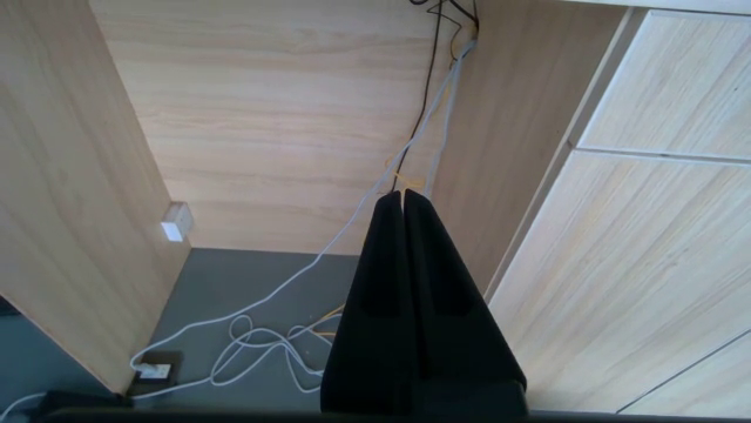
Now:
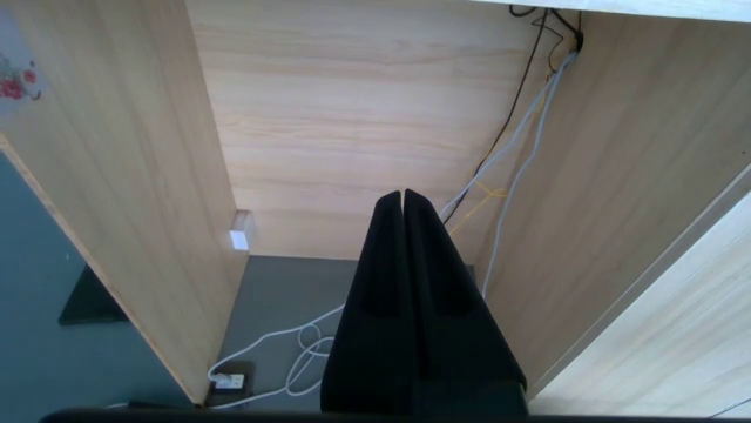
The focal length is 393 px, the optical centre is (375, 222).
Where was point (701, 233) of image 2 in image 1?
[534, 212]
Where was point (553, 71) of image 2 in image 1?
[454, 59]
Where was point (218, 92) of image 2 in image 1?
[132, 82]
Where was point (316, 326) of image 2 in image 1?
[248, 316]
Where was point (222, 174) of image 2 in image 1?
[147, 165]
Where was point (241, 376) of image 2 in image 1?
[167, 366]
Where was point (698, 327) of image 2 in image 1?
[576, 314]
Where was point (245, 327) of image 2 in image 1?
[179, 317]
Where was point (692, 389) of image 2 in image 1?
[595, 380]
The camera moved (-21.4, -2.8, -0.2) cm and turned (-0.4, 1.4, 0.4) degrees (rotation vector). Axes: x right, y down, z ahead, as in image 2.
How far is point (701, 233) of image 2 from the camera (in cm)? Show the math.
Match in image 1: (534, 212)
Lens distortion: small
With the camera's turn undone = (534, 212) rotated by (0.4, -1.4, -0.4) degrees = (523, 208)
Parallax in x = 523 − 701 = -178 px
Pixels from centre = 523 − 375 = 148 px
Depth = (focal length × move right − pixels from centre × move ahead) ÷ parallax = (393 × (-21.4) − 148 × (-0.2)) ÷ (-178) = (-8410.2 − (-29.6)) ÷ (-178) = -8380.6 ÷ (-178) = 47.1 cm
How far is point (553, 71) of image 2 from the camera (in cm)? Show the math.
Match in image 1: (454, 59)
Lens distortion: small
With the camera's turn undone = (454, 59) rotated by (0.4, -1.4, -0.4) degrees = (443, 56)
Parallax in x = 443 − 553 = -110 px
Pixels from centre = 443 − 375 = 68 px
Depth = (focal length × move right − pixels from centre × move ahead) ÷ parallax = (393 × (-21.4) − 68 × (-0.2)) ÷ (-110) = (-8410.2 − (-13.6)) ÷ (-110) = -8396.6 ÷ (-110) = 76.3 cm
